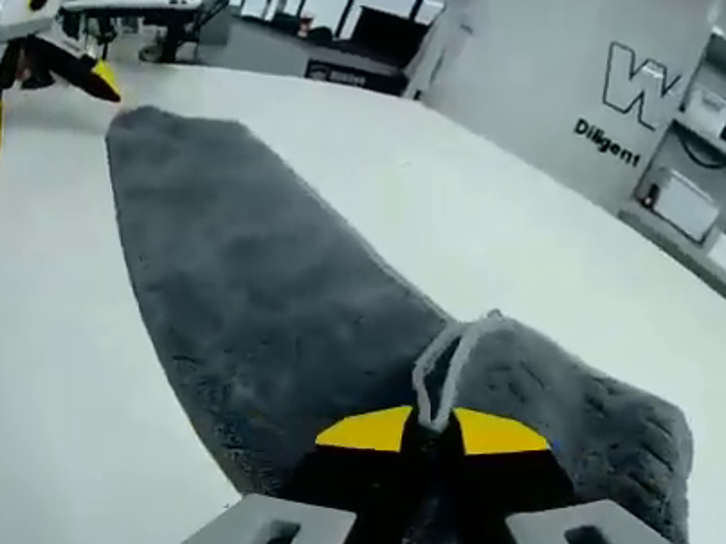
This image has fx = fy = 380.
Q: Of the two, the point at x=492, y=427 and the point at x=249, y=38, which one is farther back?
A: It would be the point at x=249, y=38.
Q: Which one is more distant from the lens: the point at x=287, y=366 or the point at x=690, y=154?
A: The point at x=690, y=154 is the more distant one.
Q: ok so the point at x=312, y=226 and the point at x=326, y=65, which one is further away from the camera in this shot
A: The point at x=326, y=65, I'd say.
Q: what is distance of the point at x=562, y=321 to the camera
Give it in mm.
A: Close to 311 millimetres.
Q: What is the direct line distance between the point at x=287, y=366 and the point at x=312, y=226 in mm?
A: They're about 133 millimetres apart.
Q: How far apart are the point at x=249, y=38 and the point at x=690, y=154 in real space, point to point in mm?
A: The distance is about 3134 millimetres.
